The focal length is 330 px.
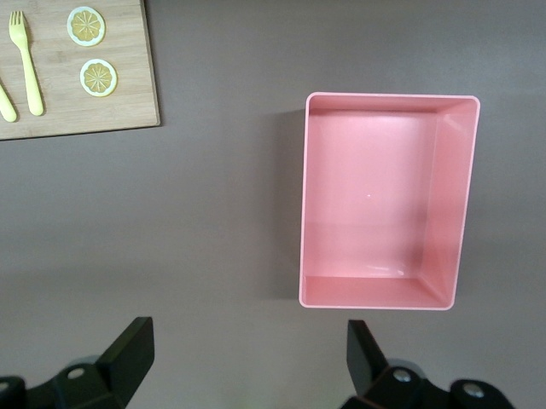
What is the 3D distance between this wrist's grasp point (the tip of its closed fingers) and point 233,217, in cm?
43.1

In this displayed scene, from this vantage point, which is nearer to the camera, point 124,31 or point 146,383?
point 124,31

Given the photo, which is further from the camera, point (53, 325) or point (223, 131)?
point (53, 325)

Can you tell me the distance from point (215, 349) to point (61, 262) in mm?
331

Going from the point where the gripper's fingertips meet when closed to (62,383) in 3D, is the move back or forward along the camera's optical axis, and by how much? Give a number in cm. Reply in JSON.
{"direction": "back", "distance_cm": 6.4}

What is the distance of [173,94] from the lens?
1.807 feet

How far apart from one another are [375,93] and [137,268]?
52.3cm

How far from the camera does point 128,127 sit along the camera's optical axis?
0.553 m

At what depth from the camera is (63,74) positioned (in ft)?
1.761

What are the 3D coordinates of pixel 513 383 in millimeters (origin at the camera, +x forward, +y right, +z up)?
(635, 461, -346)

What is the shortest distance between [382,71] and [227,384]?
0.646 m

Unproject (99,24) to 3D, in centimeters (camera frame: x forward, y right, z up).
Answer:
(52.3, -28.1, 29.1)

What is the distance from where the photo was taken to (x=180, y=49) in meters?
0.538

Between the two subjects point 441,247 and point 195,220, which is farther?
point 195,220

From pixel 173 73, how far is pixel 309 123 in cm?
24.0

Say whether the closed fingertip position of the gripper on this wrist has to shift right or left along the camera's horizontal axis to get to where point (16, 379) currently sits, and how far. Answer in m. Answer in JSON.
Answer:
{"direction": "left", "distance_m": 0.084}

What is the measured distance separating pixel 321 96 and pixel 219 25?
0.220m

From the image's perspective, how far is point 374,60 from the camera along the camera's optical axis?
0.535m

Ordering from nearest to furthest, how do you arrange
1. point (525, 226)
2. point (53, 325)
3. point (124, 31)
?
point (124, 31) → point (525, 226) → point (53, 325)

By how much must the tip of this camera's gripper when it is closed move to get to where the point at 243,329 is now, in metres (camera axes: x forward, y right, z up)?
(0.463, -0.049, -0.176)

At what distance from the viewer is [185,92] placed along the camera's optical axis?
1.804 feet

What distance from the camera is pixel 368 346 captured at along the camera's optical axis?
4.82 inches

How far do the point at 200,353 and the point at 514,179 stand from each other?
2.145 ft

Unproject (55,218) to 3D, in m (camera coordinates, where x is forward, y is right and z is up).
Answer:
(0.592, -0.399, -0.023)

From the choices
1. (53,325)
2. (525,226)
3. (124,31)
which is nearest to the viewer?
(124,31)

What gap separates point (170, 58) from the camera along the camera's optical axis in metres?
0.540

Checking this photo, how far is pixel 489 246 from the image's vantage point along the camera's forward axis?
588mm
